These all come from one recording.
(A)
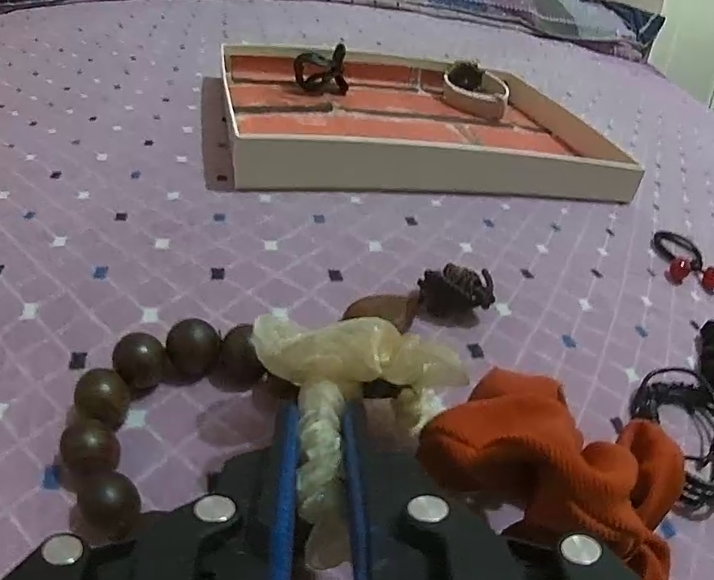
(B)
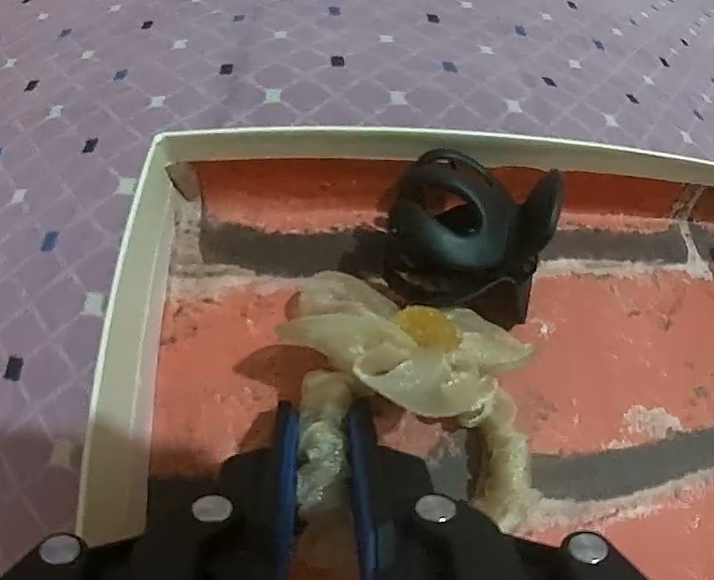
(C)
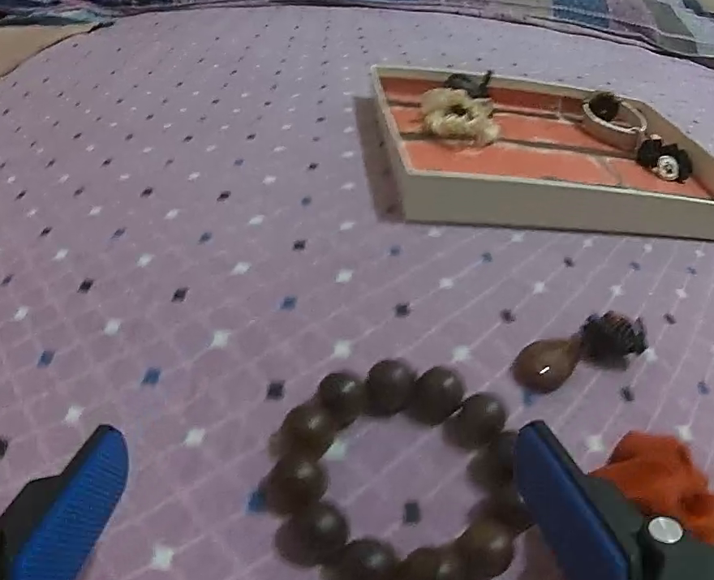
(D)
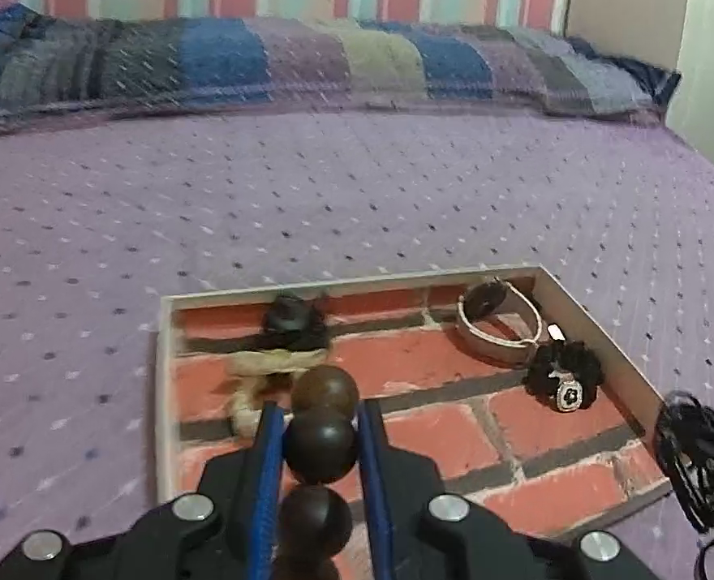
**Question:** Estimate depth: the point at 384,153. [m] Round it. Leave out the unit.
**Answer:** 0.76

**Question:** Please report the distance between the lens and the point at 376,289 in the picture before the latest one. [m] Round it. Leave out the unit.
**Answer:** 0.25

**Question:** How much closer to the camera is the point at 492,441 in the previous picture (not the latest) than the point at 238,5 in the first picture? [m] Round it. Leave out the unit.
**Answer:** 0.65

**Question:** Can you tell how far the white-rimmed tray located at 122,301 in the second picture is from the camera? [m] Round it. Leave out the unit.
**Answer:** 0.11

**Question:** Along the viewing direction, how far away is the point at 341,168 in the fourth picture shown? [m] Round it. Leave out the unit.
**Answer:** 0.69

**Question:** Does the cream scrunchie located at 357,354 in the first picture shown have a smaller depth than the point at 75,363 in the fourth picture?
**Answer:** Yes

